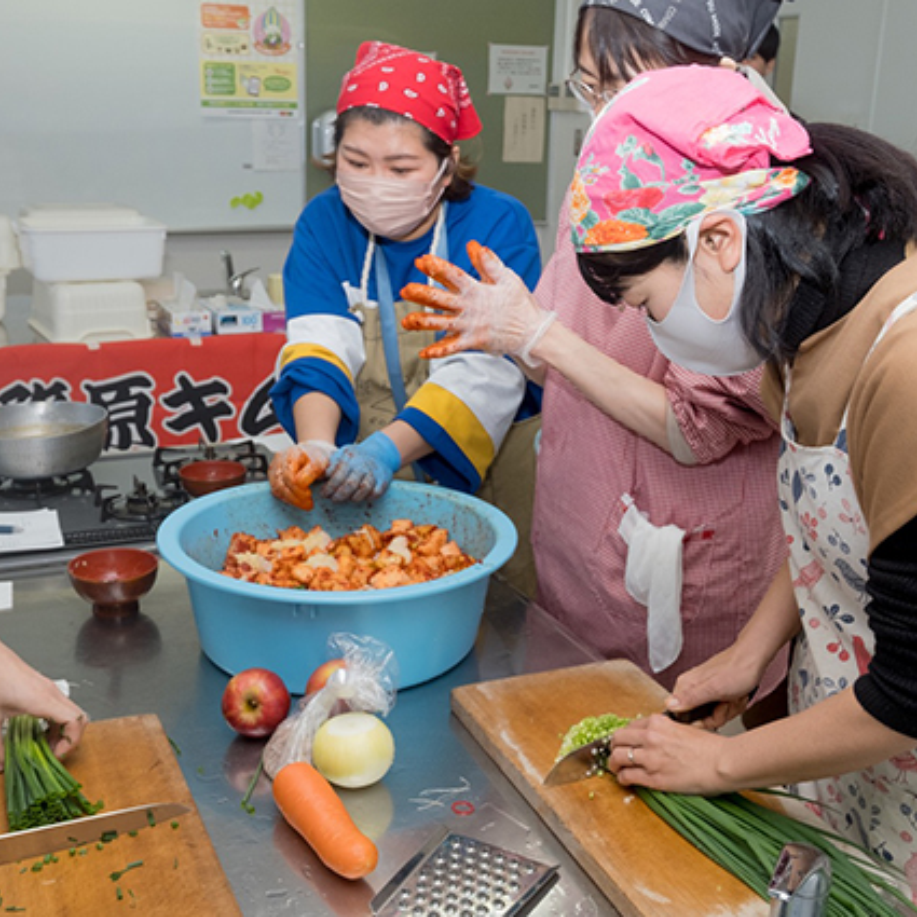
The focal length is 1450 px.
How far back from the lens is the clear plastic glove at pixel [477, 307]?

6 ft

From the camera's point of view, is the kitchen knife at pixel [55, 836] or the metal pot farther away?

the metal pot

